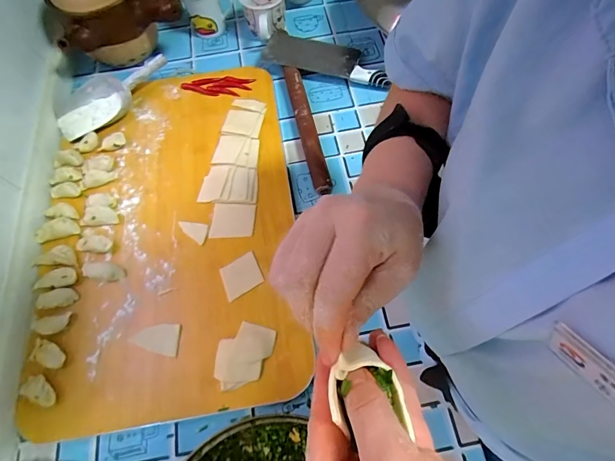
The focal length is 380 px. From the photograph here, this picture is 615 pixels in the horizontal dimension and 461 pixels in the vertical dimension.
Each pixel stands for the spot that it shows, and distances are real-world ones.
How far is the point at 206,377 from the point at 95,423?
0.142 meters

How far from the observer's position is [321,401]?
0.201 meters

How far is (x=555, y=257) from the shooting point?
0.598ft

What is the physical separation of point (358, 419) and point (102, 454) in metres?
0.475

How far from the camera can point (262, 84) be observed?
27.86 inches

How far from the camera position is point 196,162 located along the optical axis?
0.646 meters

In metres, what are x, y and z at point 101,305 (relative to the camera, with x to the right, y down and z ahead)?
(-0.295, 0.106, 0.558)

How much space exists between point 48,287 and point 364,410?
21.79 inches

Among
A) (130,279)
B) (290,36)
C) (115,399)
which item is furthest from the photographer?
(290,36)

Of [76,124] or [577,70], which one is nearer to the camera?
[577,70]

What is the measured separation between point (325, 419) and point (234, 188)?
0.467 metres

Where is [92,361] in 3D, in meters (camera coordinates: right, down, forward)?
(-0.289, 0.173, 0.529)

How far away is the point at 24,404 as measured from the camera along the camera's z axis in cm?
49.8

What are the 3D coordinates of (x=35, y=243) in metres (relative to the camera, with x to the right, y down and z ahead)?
(-0.418, 0.018, 0.590)

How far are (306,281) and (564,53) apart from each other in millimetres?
161

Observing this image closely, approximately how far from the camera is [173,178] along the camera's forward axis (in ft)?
2.055

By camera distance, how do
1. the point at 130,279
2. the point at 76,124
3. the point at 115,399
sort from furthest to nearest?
the point at 76,124 > the point at 130,279 > the point at 115,399

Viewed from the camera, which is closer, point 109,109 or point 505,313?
point 505,313

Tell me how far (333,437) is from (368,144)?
213 millimetres

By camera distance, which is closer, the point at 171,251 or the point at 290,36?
the point at 171,251

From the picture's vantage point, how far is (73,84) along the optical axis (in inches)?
27.59

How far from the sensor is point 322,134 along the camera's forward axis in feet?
2.198

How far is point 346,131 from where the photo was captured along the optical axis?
2.202ft
